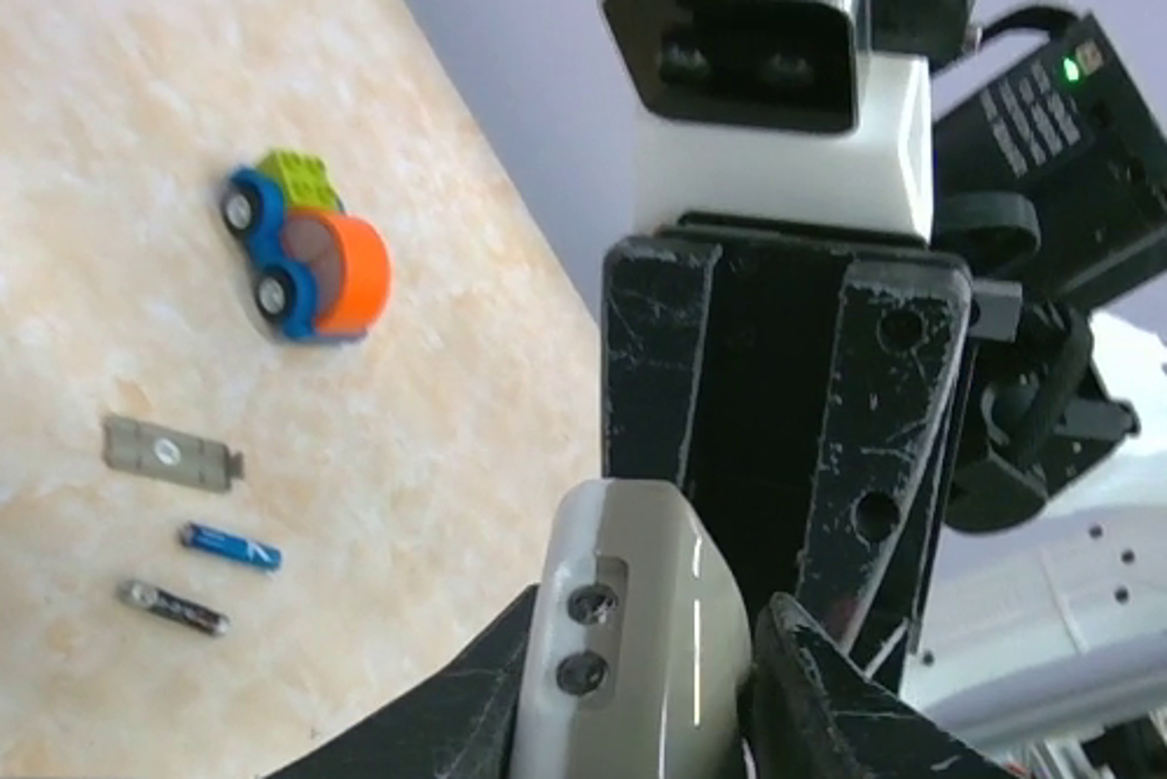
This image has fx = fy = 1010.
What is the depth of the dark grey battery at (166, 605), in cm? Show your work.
Actual size ≈ 4.3 cm
Endpoints: (121, 587), (225, 629)
Apparent size = √((225 - 121)² + (629 - 587)²) = 112 px
Distance = focal length × actual size / apparent size = 1010 × 4.3 / 112 = 38.8 cm
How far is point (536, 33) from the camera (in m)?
0.805
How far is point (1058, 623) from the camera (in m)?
0.503
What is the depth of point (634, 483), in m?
0.118
